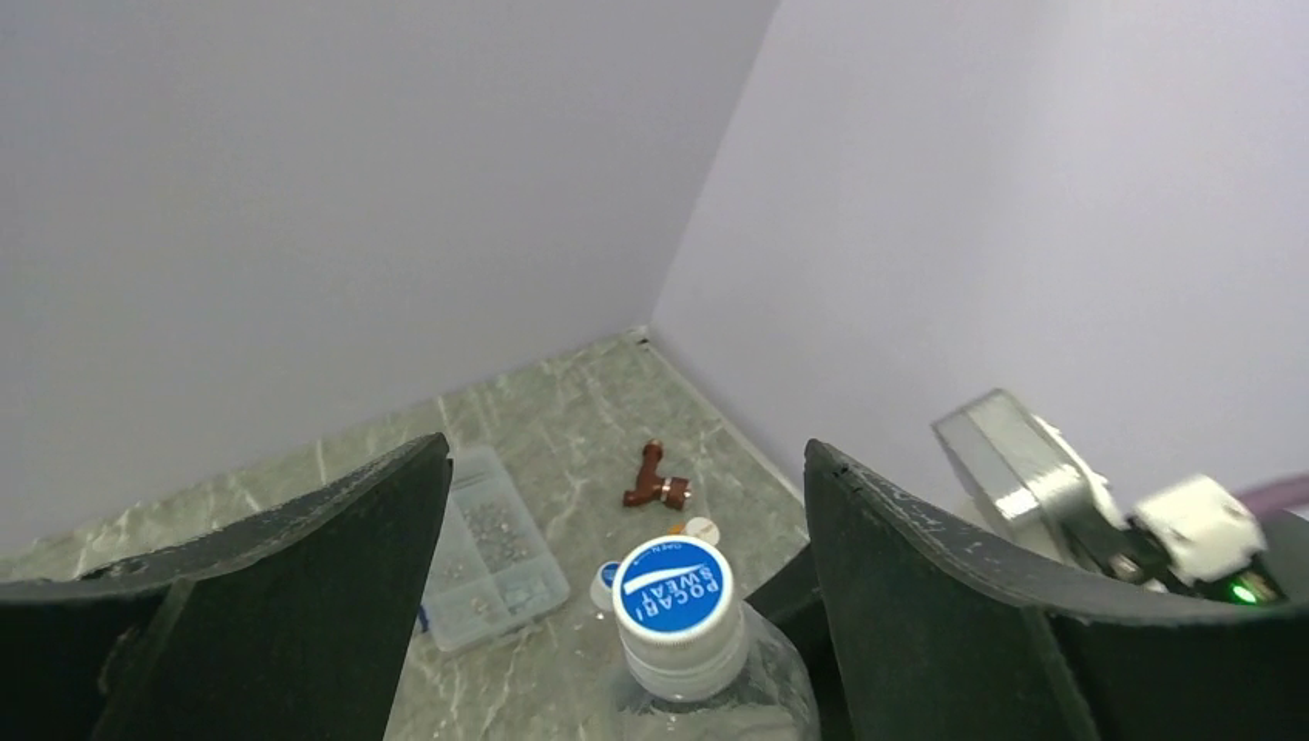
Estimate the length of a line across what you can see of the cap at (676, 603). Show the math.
Actual span ≈ 4.1 cm
Edges: (660, 538), (702, 700)
Span in the image = √((702 - 660)² + (700 - 538)²) = 167 px
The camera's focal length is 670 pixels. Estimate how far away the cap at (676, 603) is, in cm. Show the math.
Distance = focal length × actual span / span in the image = 670 × 4.1 / 167 = 16.4 cm
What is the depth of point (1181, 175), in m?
0.572
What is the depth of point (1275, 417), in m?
0.577
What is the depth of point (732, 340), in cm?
97.7
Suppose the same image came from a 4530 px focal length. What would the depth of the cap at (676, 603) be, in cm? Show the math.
Distance = focal length × actual span / span in the image = 4530 × 4.1 / 167 = 111.2 cm
